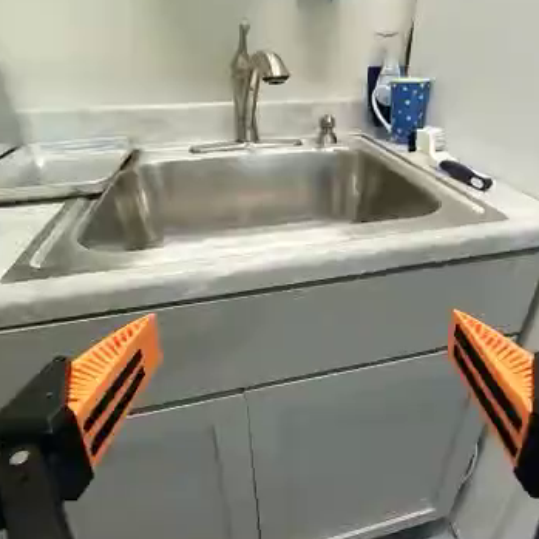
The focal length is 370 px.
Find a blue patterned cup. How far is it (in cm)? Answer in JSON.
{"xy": [408, 93], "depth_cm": 81.9}
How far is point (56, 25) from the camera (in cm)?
76.5
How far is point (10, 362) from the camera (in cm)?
41.2
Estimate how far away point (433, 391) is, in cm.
61.3
